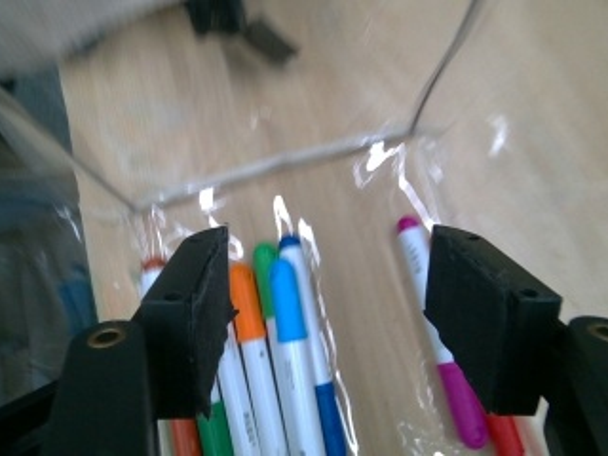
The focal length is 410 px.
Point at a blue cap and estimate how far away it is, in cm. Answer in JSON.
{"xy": [289, 322], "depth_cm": 23.0}
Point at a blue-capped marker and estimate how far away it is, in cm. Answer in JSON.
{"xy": [295, 388], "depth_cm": 22.6}
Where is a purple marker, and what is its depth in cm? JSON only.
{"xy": [464, 403], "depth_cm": 22.5}
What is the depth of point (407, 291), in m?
0.258
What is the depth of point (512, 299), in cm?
7.0
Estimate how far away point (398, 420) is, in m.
0.239
